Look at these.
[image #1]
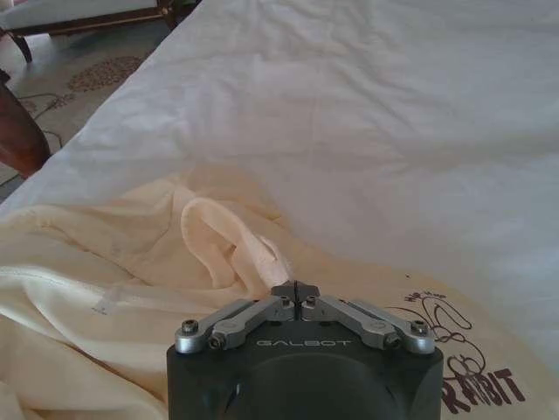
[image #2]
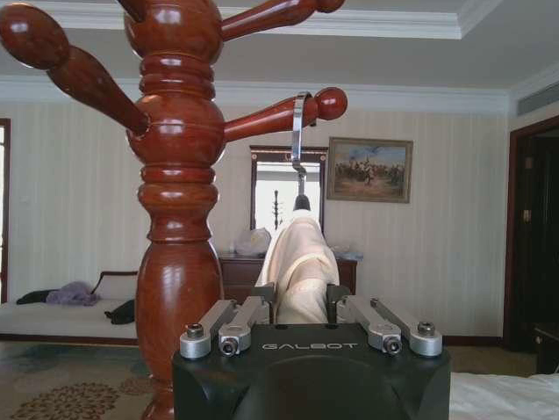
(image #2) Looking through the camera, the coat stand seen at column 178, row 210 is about thirty centimetres away.
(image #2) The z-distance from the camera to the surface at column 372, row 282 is three hundred forty-one centimetres.
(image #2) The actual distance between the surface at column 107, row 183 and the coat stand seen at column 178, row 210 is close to three hundred fifty-three centimetres.
